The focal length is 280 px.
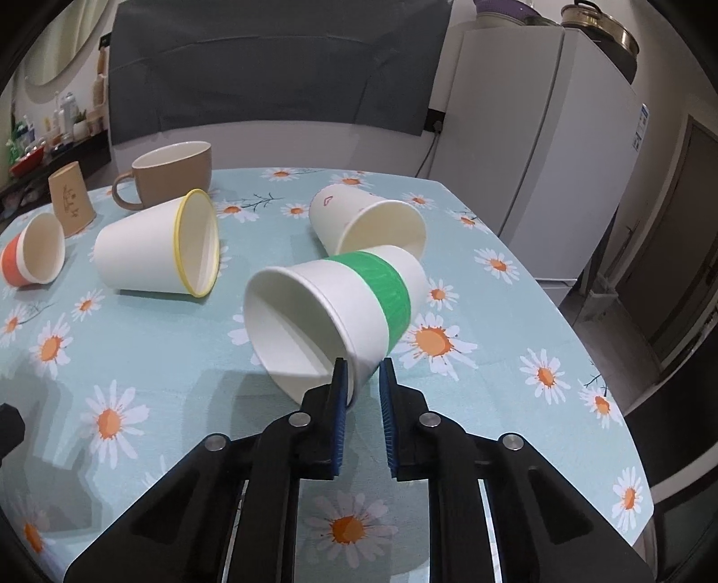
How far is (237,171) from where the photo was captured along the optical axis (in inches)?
14.38

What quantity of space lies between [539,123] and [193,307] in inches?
28.03

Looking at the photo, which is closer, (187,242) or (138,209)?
(187,242)

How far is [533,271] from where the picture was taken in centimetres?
69.1

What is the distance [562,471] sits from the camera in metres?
0.118

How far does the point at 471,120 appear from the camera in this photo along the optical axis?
0.666 meters

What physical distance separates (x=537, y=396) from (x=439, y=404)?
8.5cm

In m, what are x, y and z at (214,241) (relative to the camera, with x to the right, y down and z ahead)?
(-0.112, -0.045, 0.192)

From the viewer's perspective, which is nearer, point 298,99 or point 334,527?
point 334,527

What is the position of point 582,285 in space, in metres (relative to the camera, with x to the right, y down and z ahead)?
(2.278, -0.133, 2.114)

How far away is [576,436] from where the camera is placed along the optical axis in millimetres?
138

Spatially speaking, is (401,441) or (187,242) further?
(187,242)

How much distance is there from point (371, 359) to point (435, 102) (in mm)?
1006

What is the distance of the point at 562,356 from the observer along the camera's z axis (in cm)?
19.5

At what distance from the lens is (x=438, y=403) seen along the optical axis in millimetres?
152

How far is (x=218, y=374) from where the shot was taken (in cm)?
14.1

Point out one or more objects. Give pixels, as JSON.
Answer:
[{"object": "green band", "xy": [383, 292]}]

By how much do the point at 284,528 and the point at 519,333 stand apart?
0.228m
